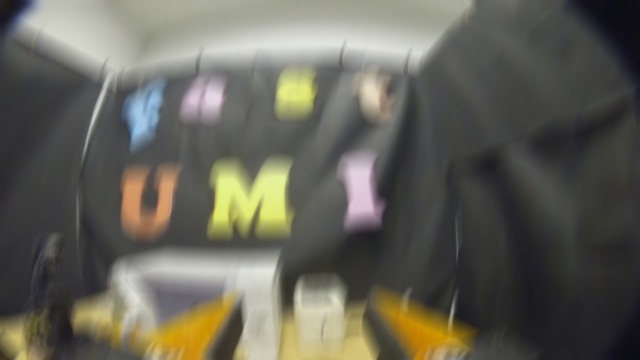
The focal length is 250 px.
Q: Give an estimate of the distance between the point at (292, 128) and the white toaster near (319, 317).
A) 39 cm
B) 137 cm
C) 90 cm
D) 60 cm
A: C)
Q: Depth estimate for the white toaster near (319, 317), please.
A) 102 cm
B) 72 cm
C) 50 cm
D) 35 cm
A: C)
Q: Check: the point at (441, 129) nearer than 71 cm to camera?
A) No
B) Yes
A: A)
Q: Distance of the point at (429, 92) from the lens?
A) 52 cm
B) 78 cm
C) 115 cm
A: C)
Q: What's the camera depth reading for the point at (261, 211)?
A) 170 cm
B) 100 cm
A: B)
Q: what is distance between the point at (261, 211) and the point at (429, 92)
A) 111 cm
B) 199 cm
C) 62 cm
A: A)
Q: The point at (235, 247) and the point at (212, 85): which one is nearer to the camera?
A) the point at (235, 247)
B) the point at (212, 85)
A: A)
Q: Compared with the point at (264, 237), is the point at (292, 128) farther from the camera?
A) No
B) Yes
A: B)
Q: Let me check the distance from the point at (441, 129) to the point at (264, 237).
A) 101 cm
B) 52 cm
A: A)
